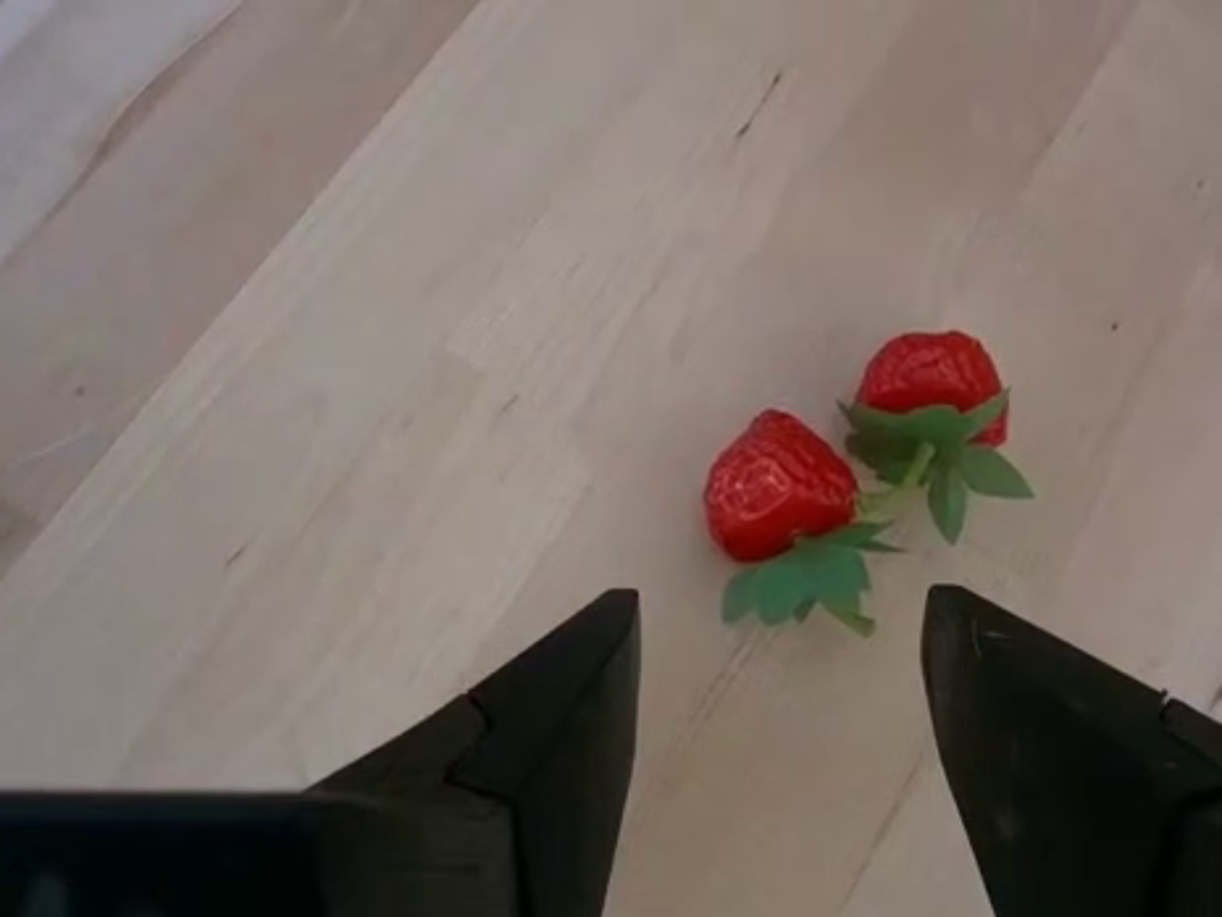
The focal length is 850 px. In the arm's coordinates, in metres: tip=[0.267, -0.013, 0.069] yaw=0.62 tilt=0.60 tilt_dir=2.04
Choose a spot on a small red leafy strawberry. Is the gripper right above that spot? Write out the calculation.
Small red leafy strawberry: pixel (789, 529)
Spot straight below the gripper: (696, 655)
Gap right in the picture ≈ 0.015 m
Gap up in the picture ≈ 0.023 m
Picture right, in the arm's axes = (cos(yaw), sin(yaw)) = (cos(0.62), sin(0.62)) = (0.814, 0.581)
Picture up, in the arm's axes = (-sin(yaw), cos(yaw)) = (-0.581, 0.814)
Move = gap right × picture right + gap up × picture up = 0.015 × (0.814, 0.581) + 0.023 × (-0.581, 0.814) = (-0.001, 0.027) m
New position = tip + move = (0.267, -0.013) + (-0.001, 0.027) = (0.266, 0.014) m
Distance to move = √((-0.001)² + 0.027²) = 0.027 m
Lined up (within 0.02 m)? 0.027 ≥ 0.02, so no
